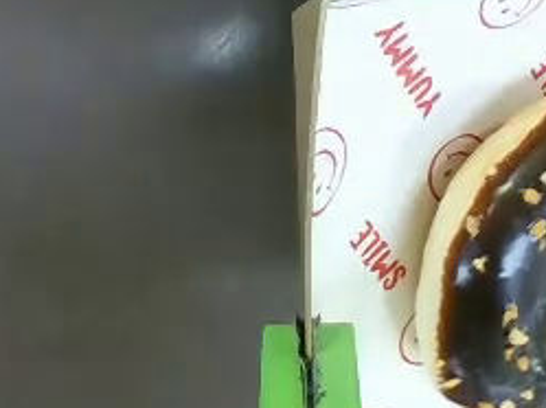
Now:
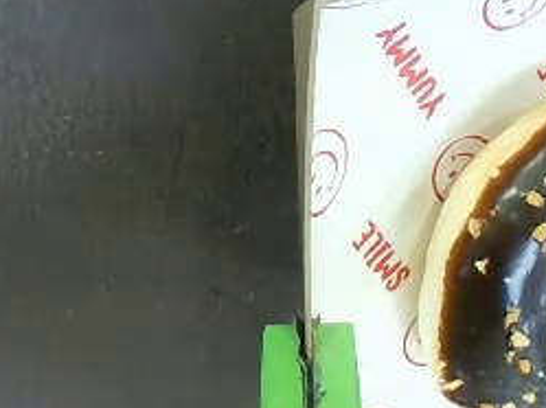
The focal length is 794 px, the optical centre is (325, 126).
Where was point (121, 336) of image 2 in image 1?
out of view
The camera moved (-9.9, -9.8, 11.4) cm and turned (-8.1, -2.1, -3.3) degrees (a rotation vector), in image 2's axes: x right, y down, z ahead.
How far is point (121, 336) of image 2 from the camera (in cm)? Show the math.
In image 1: out of view, so can't triangulate
Depth ≈ 24.5 cm
